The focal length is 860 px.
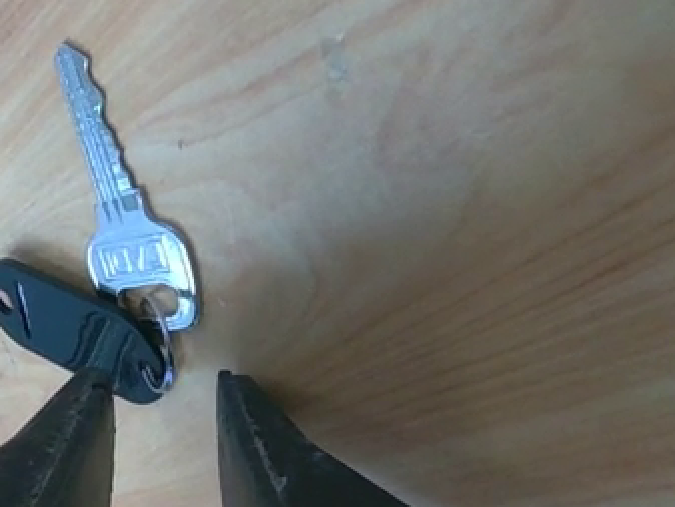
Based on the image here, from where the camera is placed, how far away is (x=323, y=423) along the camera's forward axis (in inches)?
5.58

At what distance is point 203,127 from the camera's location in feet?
0.442

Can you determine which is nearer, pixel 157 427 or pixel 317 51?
pixel 317 51

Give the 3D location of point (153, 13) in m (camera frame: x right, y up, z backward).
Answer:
(-0.029, 0.037, -0.132)

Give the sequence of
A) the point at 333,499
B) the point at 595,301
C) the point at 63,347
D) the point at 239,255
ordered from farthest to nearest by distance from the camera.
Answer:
the point at 63,347, the point at 239,255, the point at 595,301, the point at 333,499

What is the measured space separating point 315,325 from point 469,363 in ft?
0.082

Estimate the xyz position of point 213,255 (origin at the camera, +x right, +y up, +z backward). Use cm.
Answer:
(-2.1, 0.0, -14.2)

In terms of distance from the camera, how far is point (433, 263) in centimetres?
12.2

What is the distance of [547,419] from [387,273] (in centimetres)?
2.9

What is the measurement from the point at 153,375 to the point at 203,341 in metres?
0.012

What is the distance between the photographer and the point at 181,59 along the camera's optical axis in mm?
132

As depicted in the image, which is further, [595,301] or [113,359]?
[113,359]

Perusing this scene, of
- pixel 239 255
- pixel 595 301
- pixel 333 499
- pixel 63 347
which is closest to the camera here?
pixel 333 499

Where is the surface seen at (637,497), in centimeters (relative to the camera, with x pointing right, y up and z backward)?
(3.8, -3.2, -11.8)

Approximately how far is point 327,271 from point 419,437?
29 mm

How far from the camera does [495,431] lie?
0.126 m

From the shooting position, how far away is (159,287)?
149 mm

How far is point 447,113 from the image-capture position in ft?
0.374

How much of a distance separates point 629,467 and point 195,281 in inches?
2.81

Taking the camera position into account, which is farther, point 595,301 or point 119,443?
point 119,443

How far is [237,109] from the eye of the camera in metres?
0.130

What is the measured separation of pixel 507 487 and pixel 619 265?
0.124ft

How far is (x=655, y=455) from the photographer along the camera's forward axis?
0.377ft
